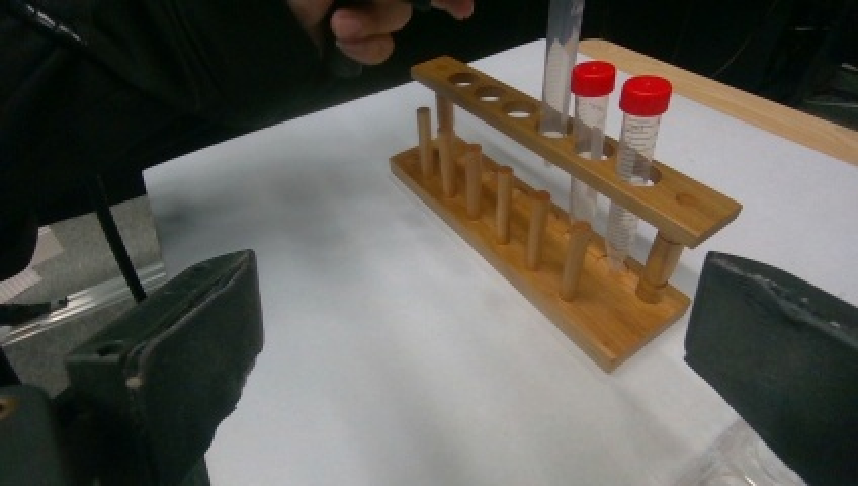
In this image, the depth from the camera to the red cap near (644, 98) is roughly 7.6 in.
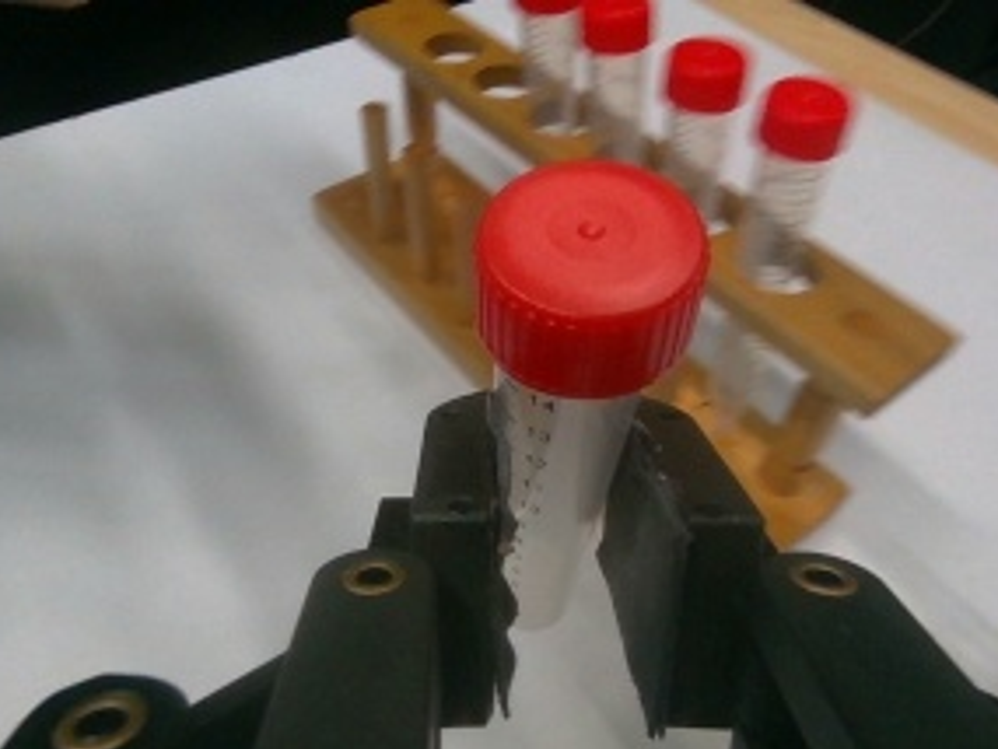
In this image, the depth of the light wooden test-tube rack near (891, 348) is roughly 7.4 in.
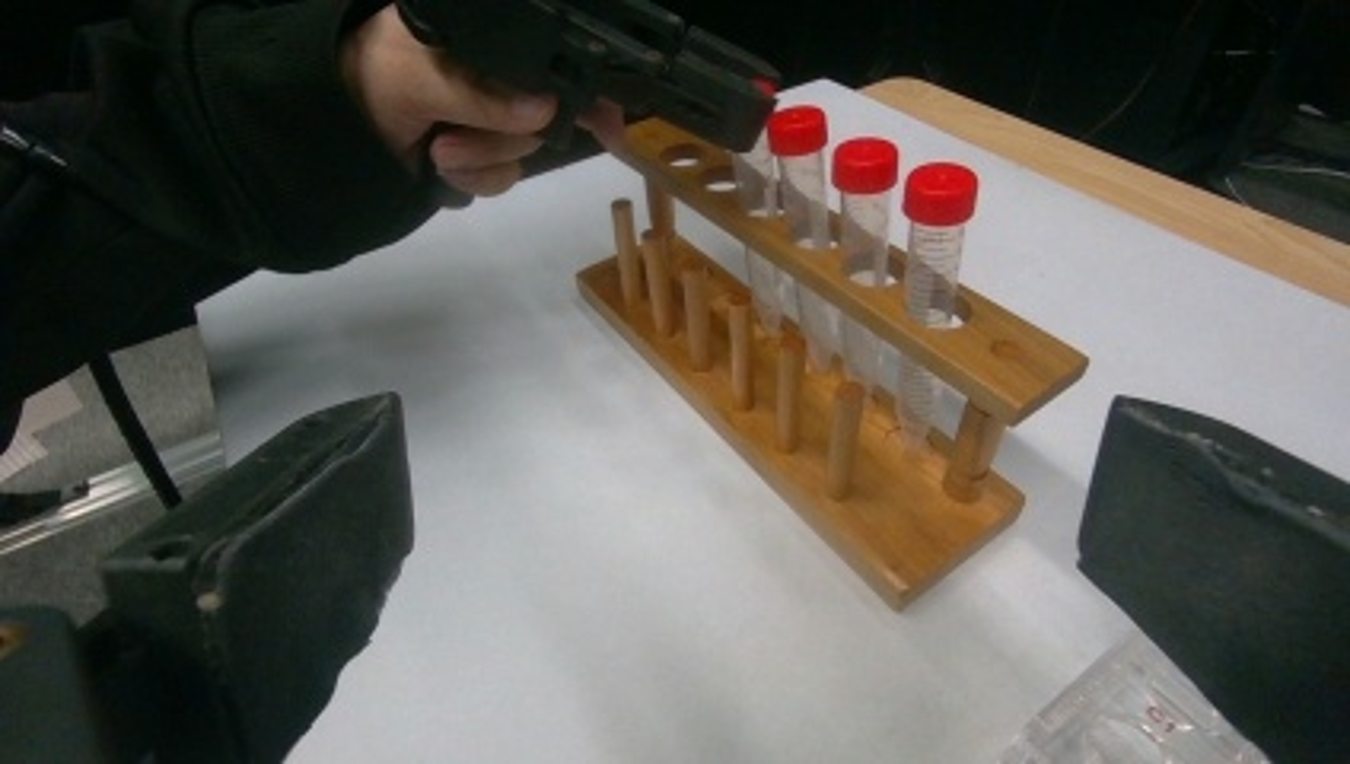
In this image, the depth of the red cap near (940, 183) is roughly 8.0 in.
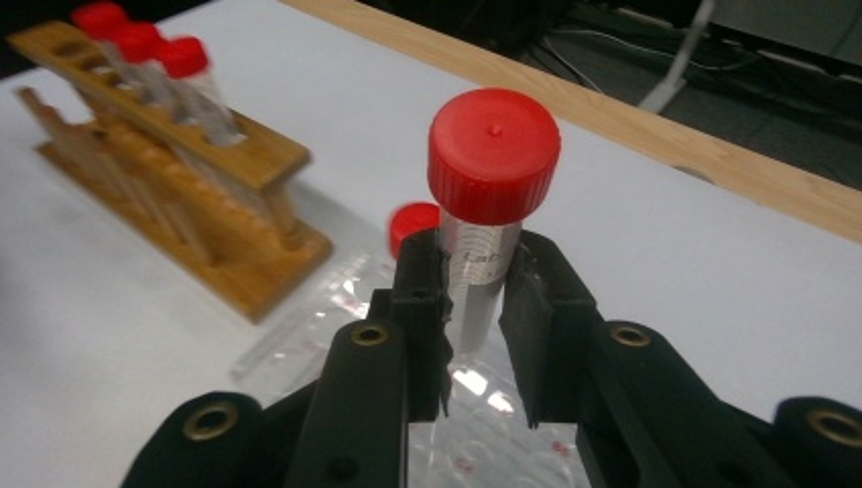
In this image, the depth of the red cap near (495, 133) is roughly 2.7 in.
